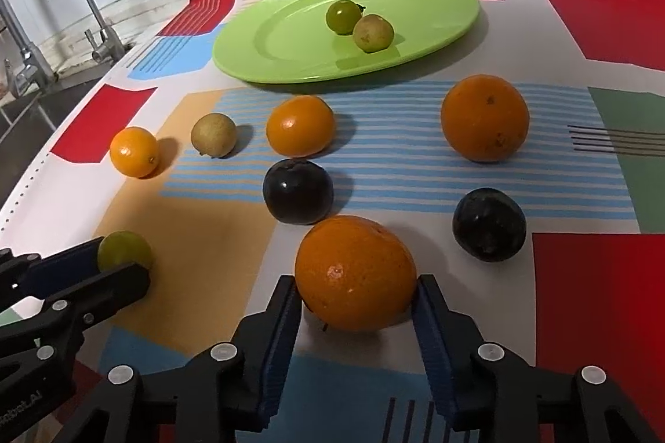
If I want a cropped picture showing the yellowish fruit located at (x=213, y=136) without the large orange located at (x=355, y=272), should I cut from the right or left side?
right
Which is nearer to bumping into the top border of the picture: the green lime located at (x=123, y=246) or the yellowish fruit located at (x=213, y=136)?
the yellowish fruit
After rotating the picture a whole turn, is the yellowish fruit located at (x=213, y=136) on the left or right of the large orange located at (x=355, y=272)?
left
If the camera may only move in a straight line, which of the large orange located at (x=355, y=272) or the green lime is the shorter trip to bump?
the large orange
Pulled directly away from the camera, would the green lime lead the way ahead of the large orange located at (x=355, y=272)?
yes
